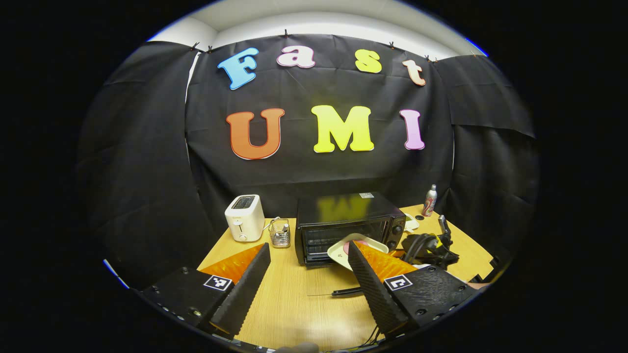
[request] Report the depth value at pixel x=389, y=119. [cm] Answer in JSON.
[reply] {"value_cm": 74.9}
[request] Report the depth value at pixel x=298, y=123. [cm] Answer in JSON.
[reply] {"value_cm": 73.4}
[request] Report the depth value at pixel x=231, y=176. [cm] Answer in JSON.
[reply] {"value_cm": 72.9}
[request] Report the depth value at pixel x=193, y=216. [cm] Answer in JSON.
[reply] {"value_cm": 63.5}
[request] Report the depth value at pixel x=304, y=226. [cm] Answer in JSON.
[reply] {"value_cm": 37.1}
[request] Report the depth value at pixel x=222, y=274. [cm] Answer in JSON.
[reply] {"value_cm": 7.6}
